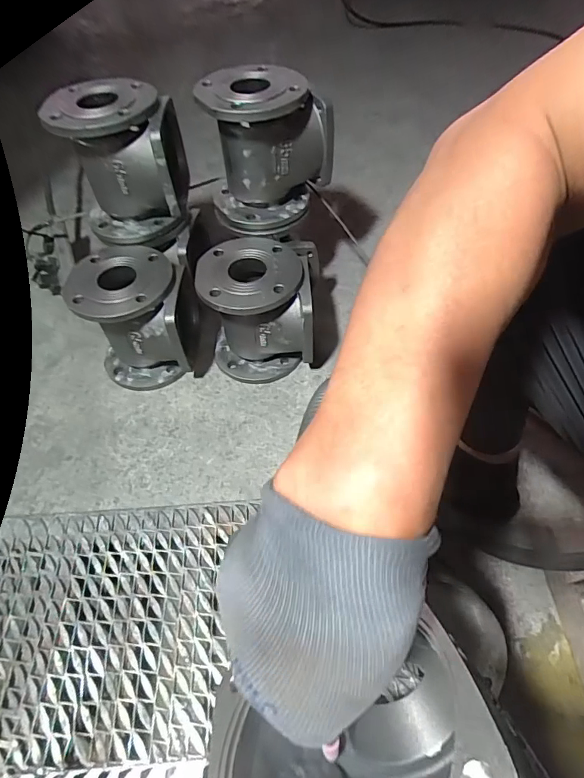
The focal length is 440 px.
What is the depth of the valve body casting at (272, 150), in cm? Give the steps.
Edges: (263, 64), (263, 236)
Physical size ≈ 28.9 cm
Size in pixels = 236 - 64 = 172 px
Depth = focal length × physical size / size in pixels = 440 × 28.9 / 172 = 73.9 cm
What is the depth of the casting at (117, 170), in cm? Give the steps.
Edges: (113, 78), (113, 244)
Physical size ≈ 28.0 cm
Size in pixels = 244 - 78 = 166 px
Depth = focal length × physical size / size in pixels = 440 × 28.0 / 166 = 74.2 cm
